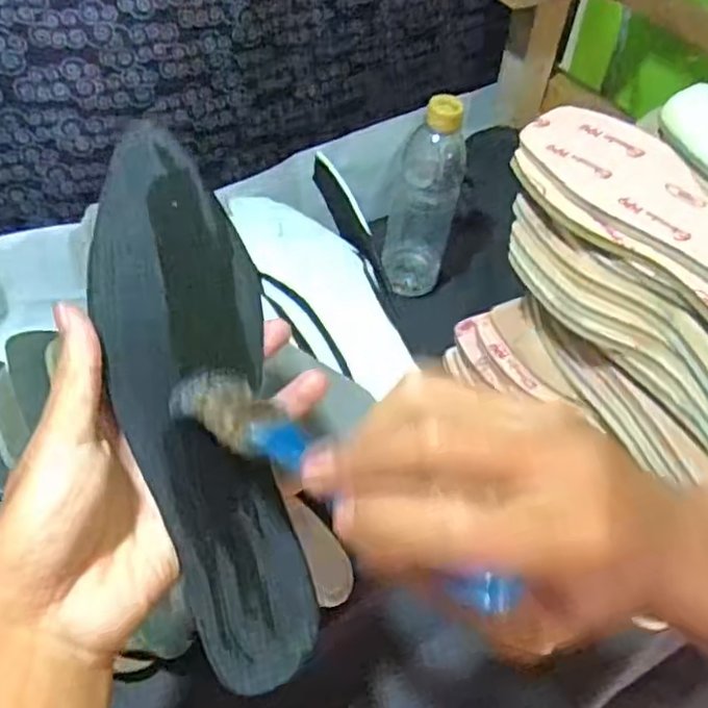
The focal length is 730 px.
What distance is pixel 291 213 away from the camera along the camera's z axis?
67.0 centimetres

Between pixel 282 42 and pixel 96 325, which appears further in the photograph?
pixel 282 42

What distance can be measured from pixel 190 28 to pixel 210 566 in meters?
0.556

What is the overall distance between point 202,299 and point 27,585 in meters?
0.131

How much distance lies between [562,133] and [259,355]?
11.05 inches

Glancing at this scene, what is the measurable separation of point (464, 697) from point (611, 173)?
343mm

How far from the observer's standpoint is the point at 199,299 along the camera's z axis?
1.034 ft

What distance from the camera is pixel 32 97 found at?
2.156 ft

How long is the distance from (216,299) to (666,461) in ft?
0.985

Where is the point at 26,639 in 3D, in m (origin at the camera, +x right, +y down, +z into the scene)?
(-0.112, 0.097, 0.248)

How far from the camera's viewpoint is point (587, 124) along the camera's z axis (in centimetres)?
48.8

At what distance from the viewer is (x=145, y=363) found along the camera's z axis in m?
0.295

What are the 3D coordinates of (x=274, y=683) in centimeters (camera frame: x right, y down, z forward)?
(-3.4, 14.0, 30.9)

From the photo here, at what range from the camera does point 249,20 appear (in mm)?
712

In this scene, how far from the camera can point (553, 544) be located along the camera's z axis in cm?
19.5

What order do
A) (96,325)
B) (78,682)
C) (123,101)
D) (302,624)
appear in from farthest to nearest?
(123,101)
(302,624)
(96,325)
(78,682)

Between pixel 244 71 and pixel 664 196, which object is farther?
pixel 244 71

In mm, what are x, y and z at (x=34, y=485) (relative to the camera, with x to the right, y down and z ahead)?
(-109, 45, 249)

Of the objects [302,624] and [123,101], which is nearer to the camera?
[302,624]

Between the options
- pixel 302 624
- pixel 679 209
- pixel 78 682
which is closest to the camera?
pixel 78 682

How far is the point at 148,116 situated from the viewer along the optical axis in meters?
0.710

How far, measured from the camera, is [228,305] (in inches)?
12.67

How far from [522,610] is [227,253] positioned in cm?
19.4
